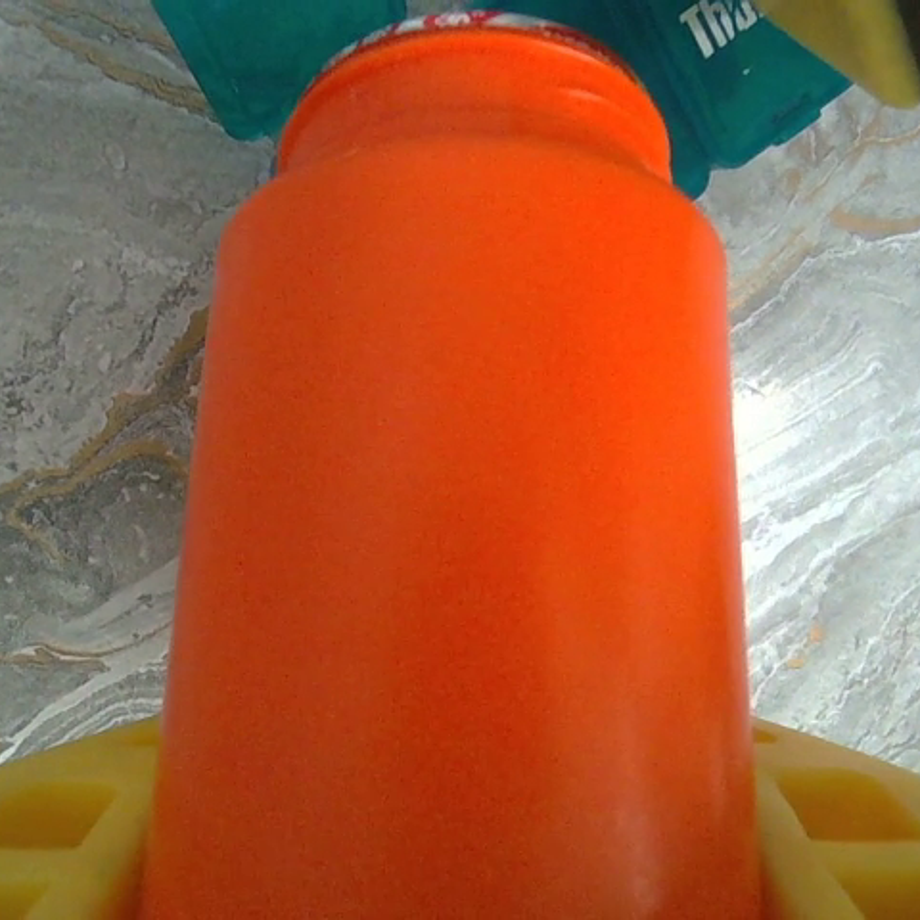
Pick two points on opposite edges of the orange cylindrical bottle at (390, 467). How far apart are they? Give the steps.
Physical size ≈ 4.6 cm
Endpoints: (192, 467), (733, 467)
Size in pixels = 733 − 192 = 541 px
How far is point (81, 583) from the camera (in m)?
0.127
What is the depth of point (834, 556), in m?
0.159
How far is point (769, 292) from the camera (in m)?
0.144
